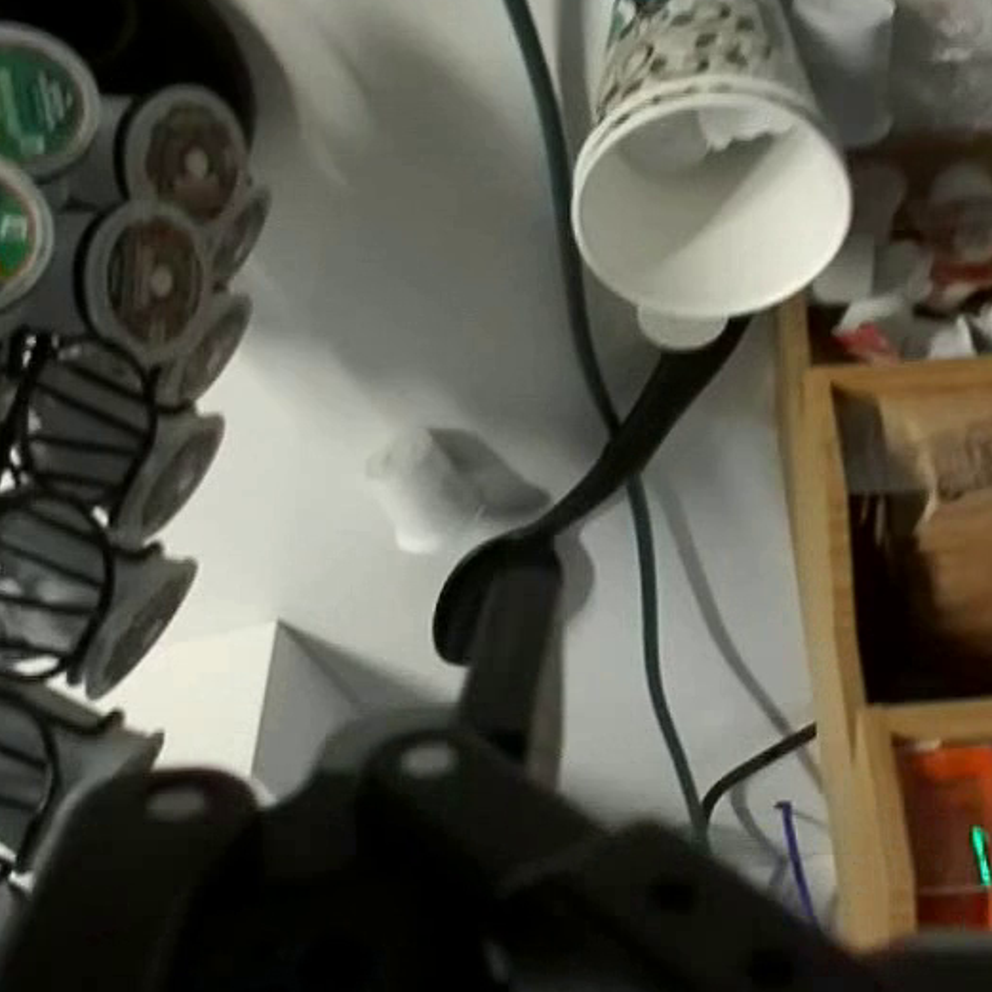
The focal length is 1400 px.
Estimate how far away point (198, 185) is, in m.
0.461
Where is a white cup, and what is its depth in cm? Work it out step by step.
Location: (707, 166)
Edge pixels: (573, 186), (810, 91)
Apparent span = √((810 − 573)² + (186 − 91)²) = 255 px
True span ≈ 8.1 cm
Distance = focal length × true span ÷ apparent span = 1400 × 8.1 ÷ 255 = 44.5 cm
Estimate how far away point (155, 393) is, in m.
0.434
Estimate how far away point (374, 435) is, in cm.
69.3
